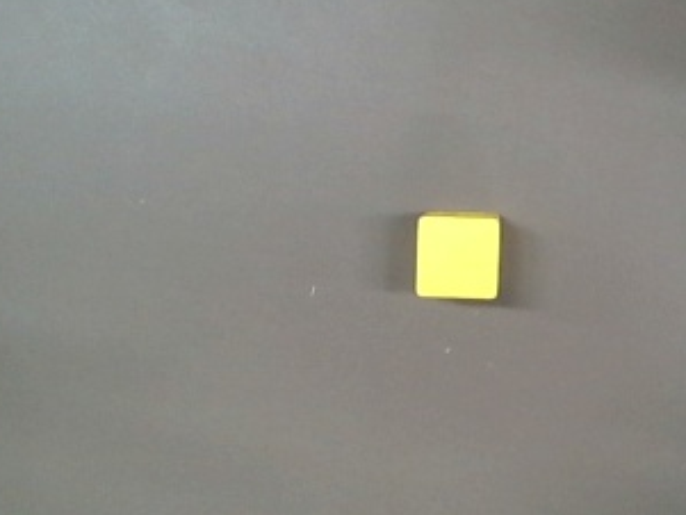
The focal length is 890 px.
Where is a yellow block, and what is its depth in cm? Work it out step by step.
Pixel: (456, 247)
Edges: (457, 297), (460, 212)
Apparent span = √((460 - 457)² + (297 - 212)²) = 85 px
Physical span ≈ 5.1 cm
Depth = focal length × physical span / apparent span = 890 × 5.1 / 85 = 53.4 cm
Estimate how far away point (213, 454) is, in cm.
60.3
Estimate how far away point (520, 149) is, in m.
0.57
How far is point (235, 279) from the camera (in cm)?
59.2
